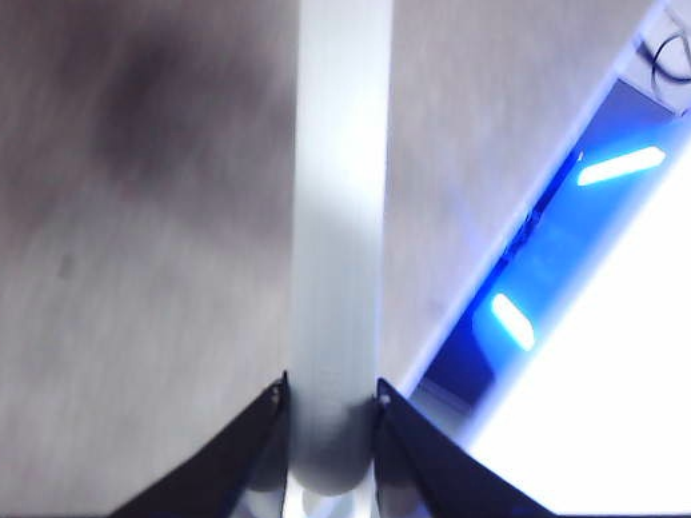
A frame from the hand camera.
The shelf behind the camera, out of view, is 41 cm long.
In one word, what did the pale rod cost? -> Unknown
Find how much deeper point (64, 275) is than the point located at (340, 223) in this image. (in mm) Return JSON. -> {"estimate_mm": 144}
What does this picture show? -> A long, pale, rounded rod is held upright between dark gripper fingers, with glowing blue-white lights and a bright white area to the right.
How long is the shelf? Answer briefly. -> 41 cm
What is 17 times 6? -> 17 times 6 is 102.
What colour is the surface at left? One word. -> Grey
